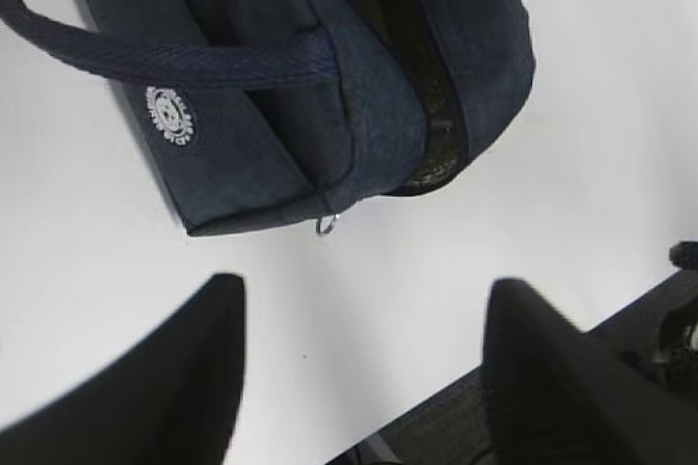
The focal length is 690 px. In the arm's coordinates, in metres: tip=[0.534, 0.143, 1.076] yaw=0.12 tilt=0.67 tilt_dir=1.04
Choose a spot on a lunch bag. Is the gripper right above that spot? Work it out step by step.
Lunch bag: at (312, 40)
Where the gripper would land: (127, 280)
Gap right in the picture ≈ 0.030 m
Gap up in the picture ≈ 0.090 m
Picture right, in the arm's axes = (cos(yaw), sin(yaw)) = (cos(0.12), sin(0.12)) = (0.993, 0.120)
Picture up, in the arm's axes = (-sin(yaw), cos(yaw)) = (-0.120, 0.993)
Move = gap right × picture right + gap up × picture up = 0.030 × (0.993, 0.120) + 0.090 × (-0.120, 0.993) = (0.019, 0.093) m
New position = tip + move = (0.534, 0.143) + (0.019, 0.093) = (0.553, 0.236) m
Length of the move = √(0.019² + 0.093²) = 0.095 m
Lined up (within 0.02 m)? 0.095 ≥ 0.02, so no
